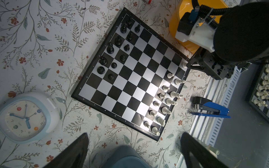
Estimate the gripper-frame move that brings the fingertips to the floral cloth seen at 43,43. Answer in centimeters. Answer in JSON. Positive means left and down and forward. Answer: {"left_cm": 23.3, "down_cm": -6.6, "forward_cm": 20.4}
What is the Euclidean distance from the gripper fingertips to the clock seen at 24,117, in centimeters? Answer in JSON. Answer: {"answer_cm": 27.0}
